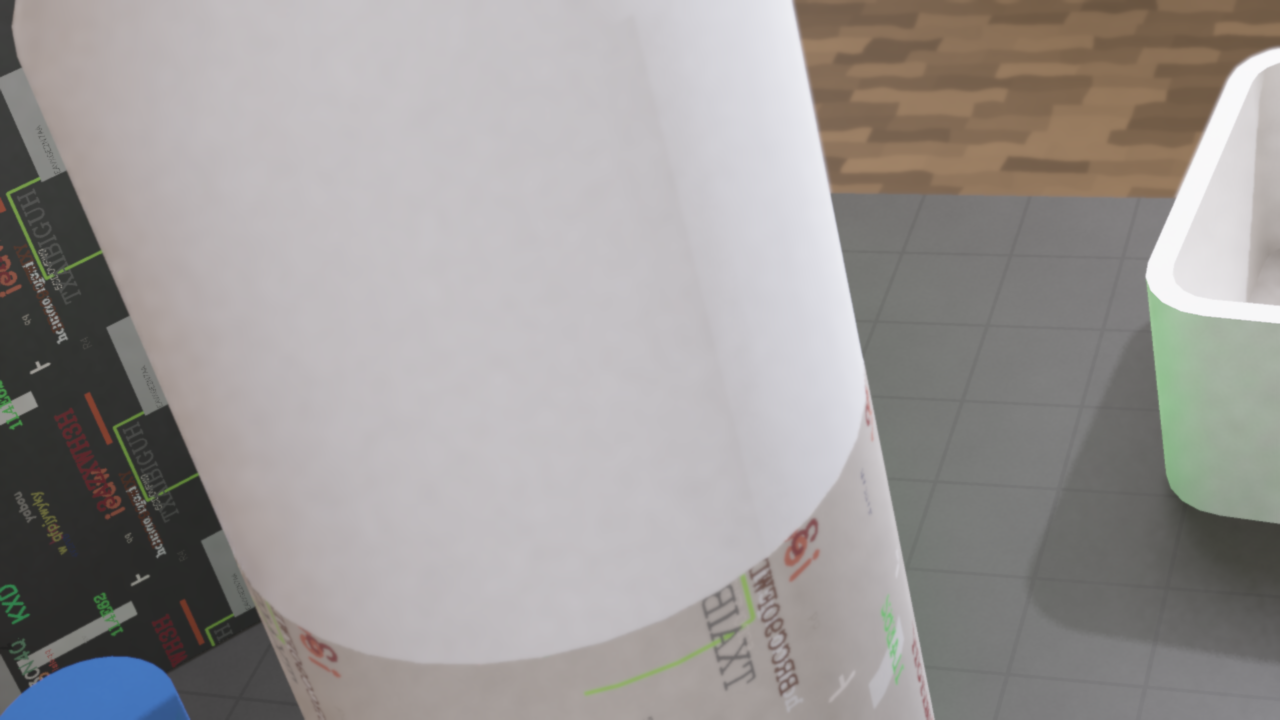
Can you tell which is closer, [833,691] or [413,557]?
[413,557]

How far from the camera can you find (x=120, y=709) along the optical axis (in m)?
0.36

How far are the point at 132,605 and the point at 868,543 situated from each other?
0.821 feet

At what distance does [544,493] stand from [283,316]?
3.7 centimetres

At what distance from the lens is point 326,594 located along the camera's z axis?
28.8cm

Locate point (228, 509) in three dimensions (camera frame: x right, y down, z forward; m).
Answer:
(-0.051, 0.018, 0.294)

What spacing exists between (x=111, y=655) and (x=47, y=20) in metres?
0.29

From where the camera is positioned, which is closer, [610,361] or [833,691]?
[610,361]

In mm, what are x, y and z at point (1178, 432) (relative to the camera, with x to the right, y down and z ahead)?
(111, 15, 492)

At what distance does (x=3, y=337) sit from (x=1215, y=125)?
10.19 inches

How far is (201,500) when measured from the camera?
51.3cm

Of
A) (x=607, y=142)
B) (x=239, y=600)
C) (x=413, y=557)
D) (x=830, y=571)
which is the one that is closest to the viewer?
(x=607, y=142)

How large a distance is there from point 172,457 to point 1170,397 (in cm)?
20.9

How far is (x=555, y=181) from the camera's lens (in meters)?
0.25

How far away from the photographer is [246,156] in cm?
24.3

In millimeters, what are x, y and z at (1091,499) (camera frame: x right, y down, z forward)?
(97, 30, 511)

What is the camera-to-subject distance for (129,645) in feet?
1.71

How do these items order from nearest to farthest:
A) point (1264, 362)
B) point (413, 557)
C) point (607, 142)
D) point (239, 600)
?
point (607, 142), point (413, 557), point (1264, 362), point (239, 600)

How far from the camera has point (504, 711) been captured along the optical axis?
0.29 m

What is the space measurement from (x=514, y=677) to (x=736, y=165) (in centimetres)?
6.9

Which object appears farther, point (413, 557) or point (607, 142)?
point (413, 557)

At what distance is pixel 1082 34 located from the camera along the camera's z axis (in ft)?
6.27

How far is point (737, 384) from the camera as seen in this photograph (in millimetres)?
276
